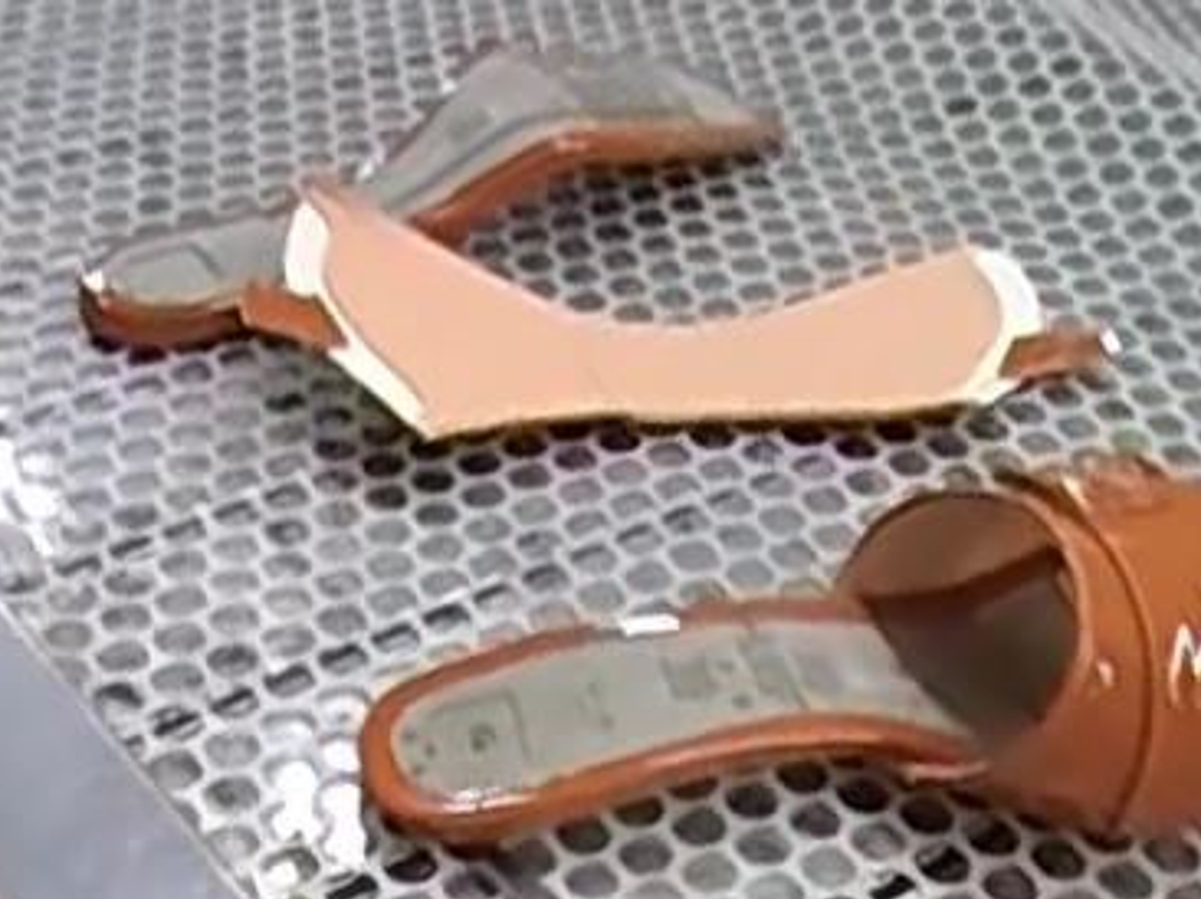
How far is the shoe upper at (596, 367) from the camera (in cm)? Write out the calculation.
Edge pixels: (283, 258), (1042, 330)
Real size ≈ 21.2 cm
Apparent size = √((1042 - 283)² + (330 - 258)²) = 762 px
Focal length ≈ 2230 px
Distance = focal length × real size / apparent size = 2230 × 21.2 / 762 = 62.0 cm
